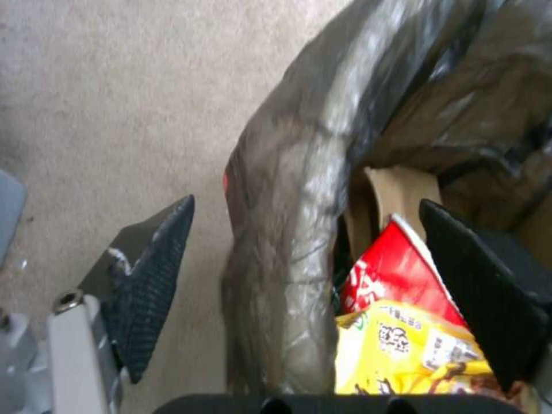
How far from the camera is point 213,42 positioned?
0.346 meters

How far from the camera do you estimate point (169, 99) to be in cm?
31.9

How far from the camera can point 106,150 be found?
292mm

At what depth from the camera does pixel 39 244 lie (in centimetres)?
26.3

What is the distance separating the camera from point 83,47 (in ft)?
1.001

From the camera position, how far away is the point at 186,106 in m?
0.322

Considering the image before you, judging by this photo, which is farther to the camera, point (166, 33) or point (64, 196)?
point (166, 33)

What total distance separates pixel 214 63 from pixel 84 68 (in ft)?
0.455

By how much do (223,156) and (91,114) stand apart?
14.1cm

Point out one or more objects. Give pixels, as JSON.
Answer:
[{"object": "red wrapper", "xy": [397, 276]}, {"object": "yellow snack packet", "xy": [402, 357]}]

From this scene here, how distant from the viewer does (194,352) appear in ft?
0.904

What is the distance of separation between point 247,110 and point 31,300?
0.839 ft

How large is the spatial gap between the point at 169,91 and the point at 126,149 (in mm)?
69

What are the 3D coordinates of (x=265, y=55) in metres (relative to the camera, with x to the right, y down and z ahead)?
(-0.014, -0.148, 0.362)

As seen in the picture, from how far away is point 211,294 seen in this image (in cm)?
29.1

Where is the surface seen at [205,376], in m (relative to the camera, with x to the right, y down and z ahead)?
(-0.069, 0.123, 0.274)
